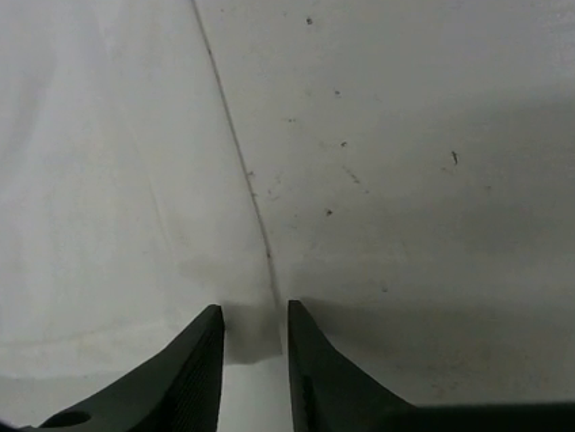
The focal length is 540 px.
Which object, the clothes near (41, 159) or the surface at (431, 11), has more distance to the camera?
The clothes near (41, 159).
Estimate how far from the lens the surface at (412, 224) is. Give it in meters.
0.124 m.
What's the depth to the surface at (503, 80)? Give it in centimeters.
10.7 cm.
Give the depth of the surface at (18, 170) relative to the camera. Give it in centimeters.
23.4 cm.
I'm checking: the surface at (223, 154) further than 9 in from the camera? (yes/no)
No.
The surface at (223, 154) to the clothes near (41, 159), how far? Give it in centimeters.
10.5 cm.
